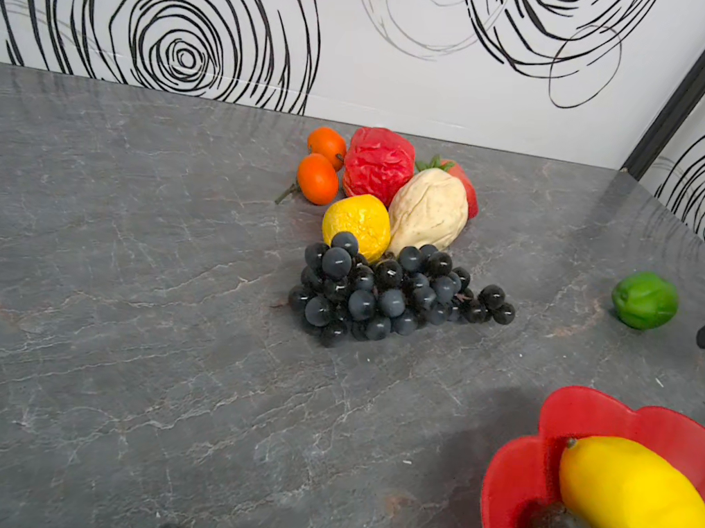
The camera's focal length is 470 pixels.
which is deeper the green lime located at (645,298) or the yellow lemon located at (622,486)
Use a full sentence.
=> Depth comparison of the green lime located at (645,298) and the yellow lemon located at (622,486): the farther is the green lime.
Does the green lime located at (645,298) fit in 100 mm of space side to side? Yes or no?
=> Yes
